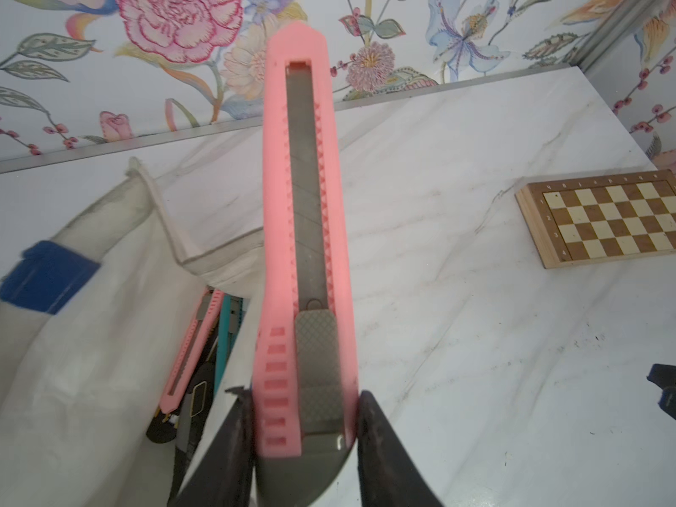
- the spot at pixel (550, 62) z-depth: 64.8 centimetres
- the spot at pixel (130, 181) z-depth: 16.4 centimetres
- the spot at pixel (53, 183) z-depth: 39.4 centimetres
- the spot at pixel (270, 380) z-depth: 8.3 centimetres
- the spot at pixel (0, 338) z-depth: 14.4 centimetres
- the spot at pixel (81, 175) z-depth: 40.4 centimetres
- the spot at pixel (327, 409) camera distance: 8.3 centimetres
